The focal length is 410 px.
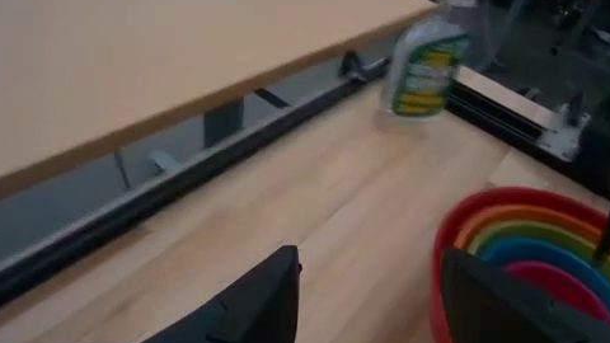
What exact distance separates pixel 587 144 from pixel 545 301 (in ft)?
0.82

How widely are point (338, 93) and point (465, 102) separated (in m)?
0.22

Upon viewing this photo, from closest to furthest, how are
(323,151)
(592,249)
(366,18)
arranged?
(592,249) < (323,151) < (366,18)

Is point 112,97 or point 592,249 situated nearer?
point 592,249

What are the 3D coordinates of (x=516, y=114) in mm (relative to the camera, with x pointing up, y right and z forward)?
(96, 357, 671)

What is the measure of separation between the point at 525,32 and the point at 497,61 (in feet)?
2.57

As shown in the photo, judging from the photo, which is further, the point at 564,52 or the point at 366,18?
the point at 564,52

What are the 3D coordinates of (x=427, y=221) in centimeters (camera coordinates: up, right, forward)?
(-6.1, 14.9, 48.5)

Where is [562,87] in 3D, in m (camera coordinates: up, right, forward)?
(0.596, 1.805, 2.762)

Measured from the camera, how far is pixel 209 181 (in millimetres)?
482

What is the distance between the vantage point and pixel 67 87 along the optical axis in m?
0.50

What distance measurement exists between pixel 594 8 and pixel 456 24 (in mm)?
3207

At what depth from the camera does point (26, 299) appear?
1.157 ft

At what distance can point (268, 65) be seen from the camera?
2.024ft

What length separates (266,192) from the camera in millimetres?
481

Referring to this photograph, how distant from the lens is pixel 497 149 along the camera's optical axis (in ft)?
2.04

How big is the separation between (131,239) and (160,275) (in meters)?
0.05

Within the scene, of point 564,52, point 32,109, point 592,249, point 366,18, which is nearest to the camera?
point 592,249

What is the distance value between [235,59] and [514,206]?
0.43 metres

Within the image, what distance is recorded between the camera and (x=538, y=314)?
2.55 inches

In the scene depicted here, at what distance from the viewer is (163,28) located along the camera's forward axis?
64.1cm

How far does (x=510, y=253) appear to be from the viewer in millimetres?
380

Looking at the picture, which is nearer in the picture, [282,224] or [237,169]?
[282,224]
